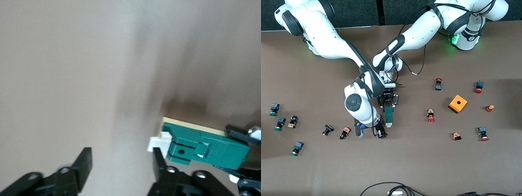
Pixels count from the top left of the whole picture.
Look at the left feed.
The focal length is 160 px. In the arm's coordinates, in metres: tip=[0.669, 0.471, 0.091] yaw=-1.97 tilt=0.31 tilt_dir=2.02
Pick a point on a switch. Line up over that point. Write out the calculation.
Switch: at (212, 152)
Going straight down, the gripper lands at: (136, 115)
Gap right in the picture: about 0.112 m
Gap up in the picture: about -0.033 m
Picture right, in the arm's axes = (cos(yaw), sin(yaw)) = (cos(-1.97), sin(-1.97)) = (-0.389, -0.921)
Picture up, in the arm's axes = (-sin(yaw), cos(yaw)) = (0.921, -0.389)
Move = gap right * picture right + gap up * picture up = 0.112 * (-0.389, -0.921) + (-0.033) * (0.921, -0.389) = (-0.074, -0.090) m
New position = tip + move = (0.669, 0.471) + (-0.074, -0.090) = (0.595, 0.381) m
Distance to move = sqrt((-0.074)^2 + (-0.090)^2) = 0.117 m
Lined up already (within 0.02 m)? 0.117 >= 0.02, so no
